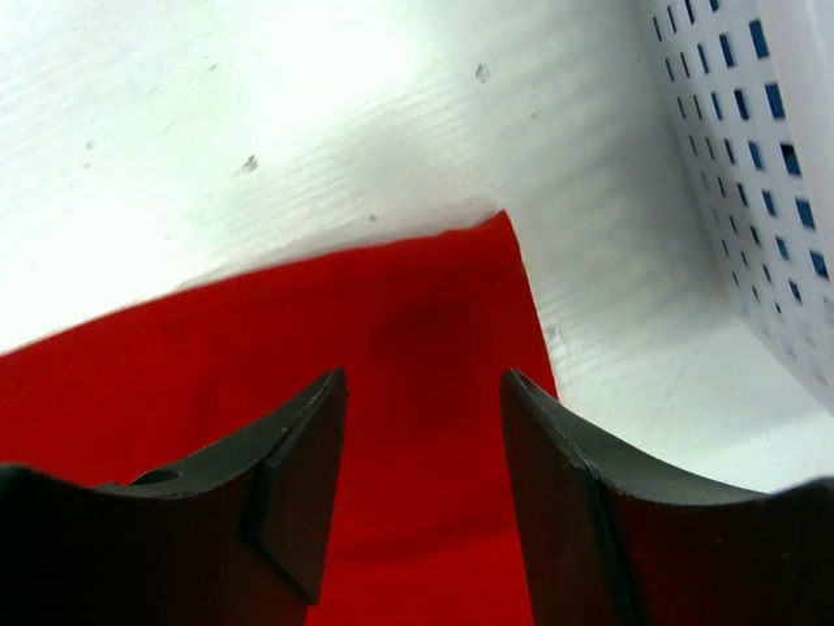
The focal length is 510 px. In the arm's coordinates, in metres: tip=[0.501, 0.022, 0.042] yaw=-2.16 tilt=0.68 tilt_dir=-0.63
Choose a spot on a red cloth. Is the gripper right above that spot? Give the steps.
Red cloth: pixel (424, 318)
Where the gripper would land: (420, 357)
Error right in the image ≈ 0.002 m
Error up in the image ≈ 0.013 m
Image right, in the arm's axes = (cos(yaw), sin(yaw)) = (cos(-2.16), sin(-2.16)) = (-0.556, -0.831)
Image up, in the arm's axes = (-sin(yaw), cos(yaw)) = (0.831, -0.556)
Move = error right × image right + error up × image up = 0.002 × (-0.556, -0.831) + 0.013 × (0.831, -0.556) = (0.010, -0.009) m
Goal = tip + move = (0.501, 0.022) + (0.010, -0.009) = (0.511, 0.013) m
Length of the move = √(0.010² + (-0.009)²) = 0.013 m
Lined up (within 0.02 m)? 0.013 < 0.02, so yes
